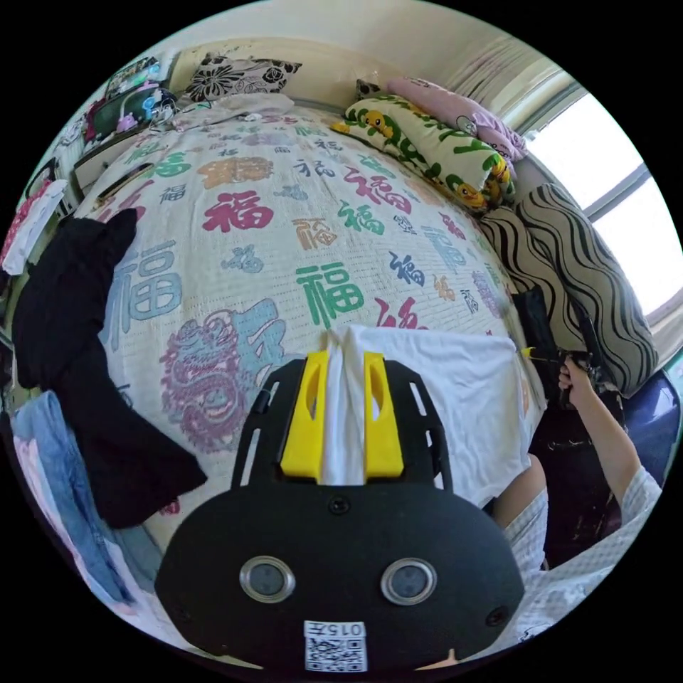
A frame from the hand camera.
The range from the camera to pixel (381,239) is 36 cm.
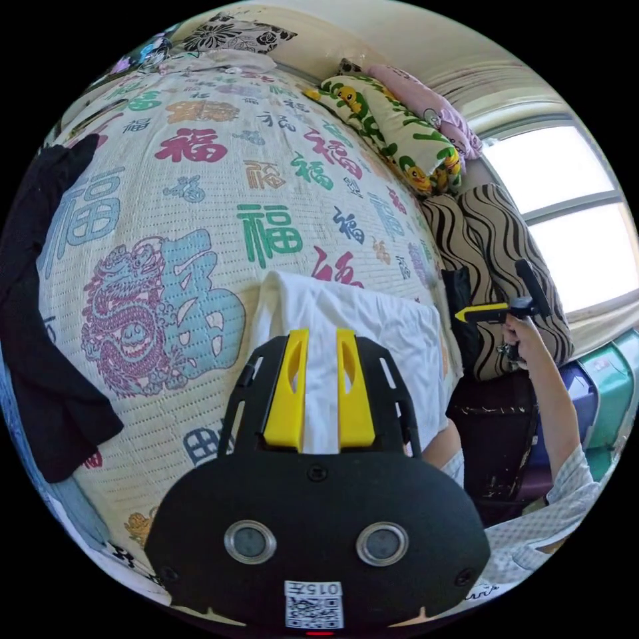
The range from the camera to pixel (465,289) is 57 cm.
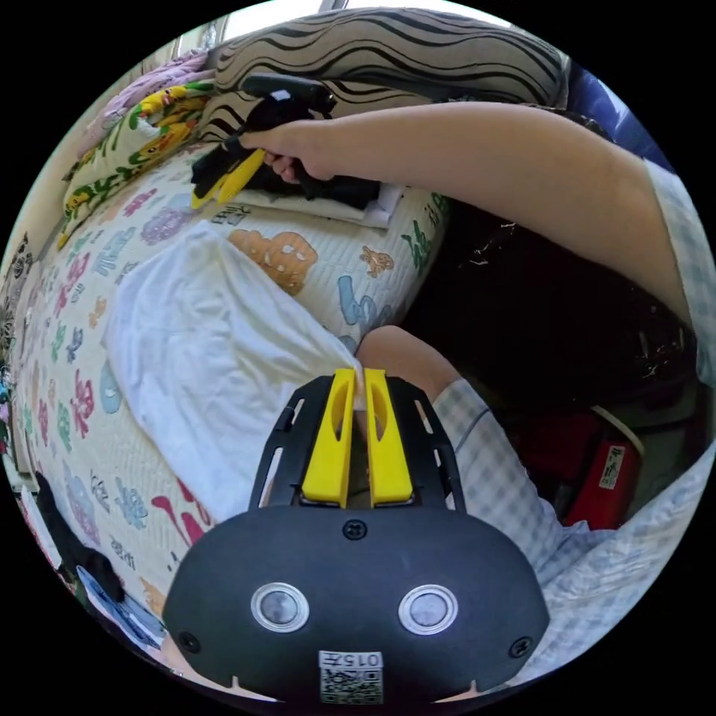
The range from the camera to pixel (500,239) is 23 cm.
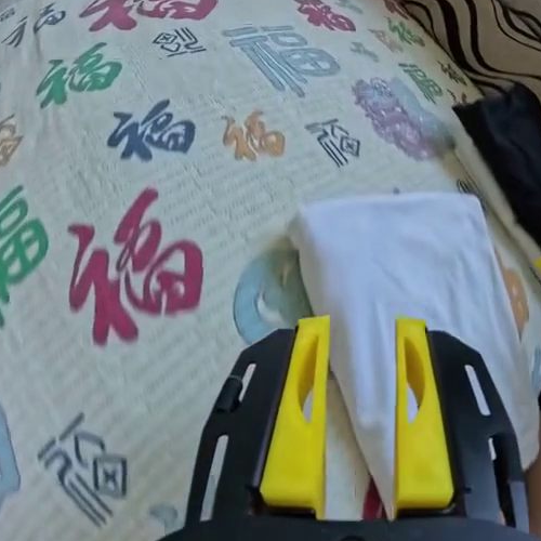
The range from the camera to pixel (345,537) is 4 cm.
